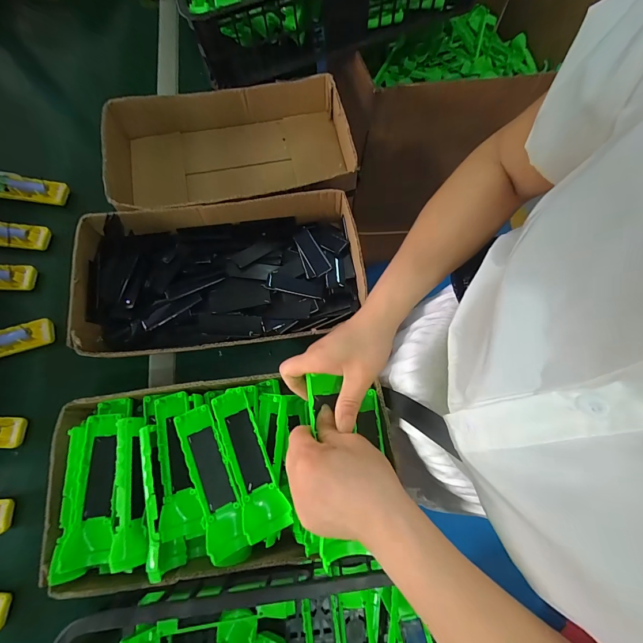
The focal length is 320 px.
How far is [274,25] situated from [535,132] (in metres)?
0.654

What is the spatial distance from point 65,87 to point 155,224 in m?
0.932

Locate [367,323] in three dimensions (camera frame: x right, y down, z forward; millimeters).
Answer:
(43, 2, 302)

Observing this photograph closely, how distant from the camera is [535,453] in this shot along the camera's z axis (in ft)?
0.609

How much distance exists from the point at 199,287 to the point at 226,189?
0.825 feet

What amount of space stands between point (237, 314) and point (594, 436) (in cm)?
42.9

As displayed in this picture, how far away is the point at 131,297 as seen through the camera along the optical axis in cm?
49.6

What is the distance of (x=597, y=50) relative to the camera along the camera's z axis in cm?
18.9

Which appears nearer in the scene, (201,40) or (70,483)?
(70,483)

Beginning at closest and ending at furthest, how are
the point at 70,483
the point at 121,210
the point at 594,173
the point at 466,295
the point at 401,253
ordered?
1. the point at 594,173
2. the point at 466,295
3. the point at 401,253
4. the point at 70,483
5. the point at 121,210

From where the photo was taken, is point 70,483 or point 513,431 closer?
point 513,431

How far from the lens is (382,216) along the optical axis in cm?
100.4

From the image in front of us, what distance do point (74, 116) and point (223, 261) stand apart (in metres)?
1.018

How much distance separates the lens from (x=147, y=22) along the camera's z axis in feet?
2.921

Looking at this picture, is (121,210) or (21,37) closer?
(121,210)

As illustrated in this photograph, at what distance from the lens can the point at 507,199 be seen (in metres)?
0.300

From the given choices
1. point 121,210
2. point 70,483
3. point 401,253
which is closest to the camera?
point 401,253

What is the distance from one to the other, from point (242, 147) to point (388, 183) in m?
0.439

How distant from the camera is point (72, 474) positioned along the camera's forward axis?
1.285 ft

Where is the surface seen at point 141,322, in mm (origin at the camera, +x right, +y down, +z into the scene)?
(-275, 1, 493)

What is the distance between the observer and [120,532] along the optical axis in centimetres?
36.8

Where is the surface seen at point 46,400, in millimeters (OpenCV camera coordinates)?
(-440, 127, 517)

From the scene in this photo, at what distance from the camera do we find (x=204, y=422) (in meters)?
0.407
